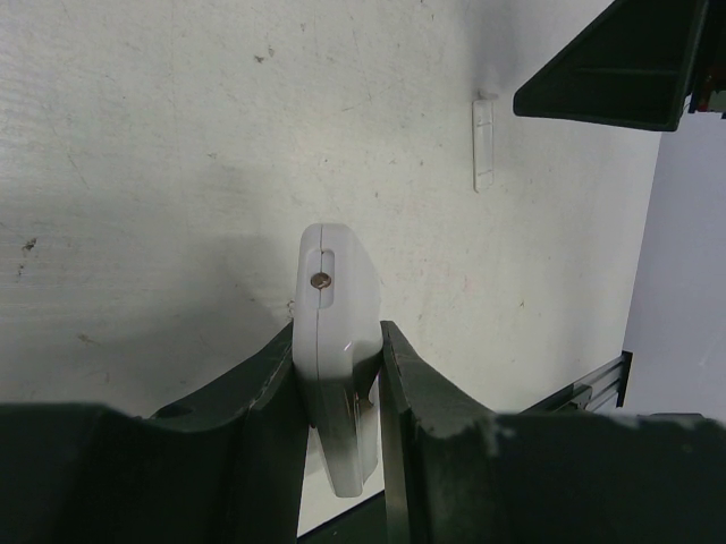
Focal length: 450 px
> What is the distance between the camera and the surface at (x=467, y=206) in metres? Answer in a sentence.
The range from the camera to the surface at (x=467, y=206) is 0.286 meters.
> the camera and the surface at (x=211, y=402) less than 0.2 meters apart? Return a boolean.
true
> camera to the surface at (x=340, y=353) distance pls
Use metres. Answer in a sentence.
From where the picture was taken, the surface at (x=340, y=353) is about 0.104 meters away.
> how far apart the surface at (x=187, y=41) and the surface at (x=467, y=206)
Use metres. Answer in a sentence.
The surface at (x=187, y=41) and the surface at (x=467, y=206) sit about 0.192 meters from each other.
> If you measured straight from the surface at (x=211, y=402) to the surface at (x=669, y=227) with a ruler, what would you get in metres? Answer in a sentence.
The Euclidean distance from the surface at (x=211, y=402) to the surface at (x=669, y=227) measures 0.782 meters.
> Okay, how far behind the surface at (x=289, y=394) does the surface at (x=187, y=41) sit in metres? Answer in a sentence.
Depth-wise, the surface at (x=187, y=41) exceeds the surface at (x=289, y=394) by 0.042 meters.
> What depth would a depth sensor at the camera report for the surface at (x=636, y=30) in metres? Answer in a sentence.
The estimated depth of the surface at (x=636, y=30) from the camera is 0.194 meters.
